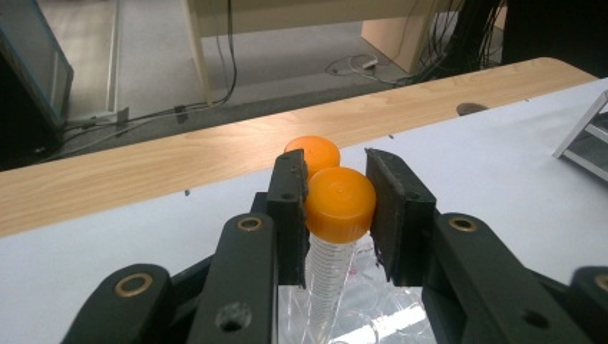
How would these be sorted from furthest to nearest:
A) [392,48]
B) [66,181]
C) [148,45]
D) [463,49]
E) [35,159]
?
[148,45]
[392,48]
[463,49]
[35,159]
[66,181]

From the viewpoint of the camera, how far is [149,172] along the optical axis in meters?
0.294

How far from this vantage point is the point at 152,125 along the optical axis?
55.72 inches

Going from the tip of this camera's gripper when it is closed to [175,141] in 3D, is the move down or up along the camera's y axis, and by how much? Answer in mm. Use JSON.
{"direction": "up", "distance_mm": 38}

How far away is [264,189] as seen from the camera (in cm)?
25.7

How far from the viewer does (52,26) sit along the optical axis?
218.2cm

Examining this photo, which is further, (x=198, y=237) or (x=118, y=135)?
(x=118, y=135)

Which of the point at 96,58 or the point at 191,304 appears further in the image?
the point at 96,58

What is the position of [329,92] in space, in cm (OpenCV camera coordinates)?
(14.3, -41.9, 165.9)

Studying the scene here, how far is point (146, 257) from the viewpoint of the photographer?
8.29 inches

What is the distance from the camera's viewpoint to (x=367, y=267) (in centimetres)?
20.8

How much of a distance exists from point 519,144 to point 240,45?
202.5cm

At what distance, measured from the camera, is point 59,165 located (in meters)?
0.297

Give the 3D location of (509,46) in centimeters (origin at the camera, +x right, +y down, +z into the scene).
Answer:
(84.5, -50.7, 125.4)

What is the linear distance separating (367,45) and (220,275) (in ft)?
7.498

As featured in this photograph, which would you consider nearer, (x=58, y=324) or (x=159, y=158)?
(x=58, y=324)

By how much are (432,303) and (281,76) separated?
1.796 m

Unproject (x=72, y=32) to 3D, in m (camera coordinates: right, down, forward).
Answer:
(-1.589, -0.960, 2.129)

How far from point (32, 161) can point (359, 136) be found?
1361mm

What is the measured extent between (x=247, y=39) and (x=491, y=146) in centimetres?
209.4

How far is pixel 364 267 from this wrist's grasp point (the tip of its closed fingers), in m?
0.116

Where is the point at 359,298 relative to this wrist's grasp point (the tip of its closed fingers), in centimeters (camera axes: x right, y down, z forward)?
(2.5, 7.3, 8.0)

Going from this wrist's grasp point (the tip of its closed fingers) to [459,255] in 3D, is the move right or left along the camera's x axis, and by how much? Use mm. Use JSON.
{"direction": "right", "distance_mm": 20}

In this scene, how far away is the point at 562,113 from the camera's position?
1.171 feet

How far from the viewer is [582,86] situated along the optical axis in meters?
0.407

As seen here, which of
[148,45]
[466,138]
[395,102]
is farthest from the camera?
[148,45]

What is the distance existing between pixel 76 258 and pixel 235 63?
5.968ft
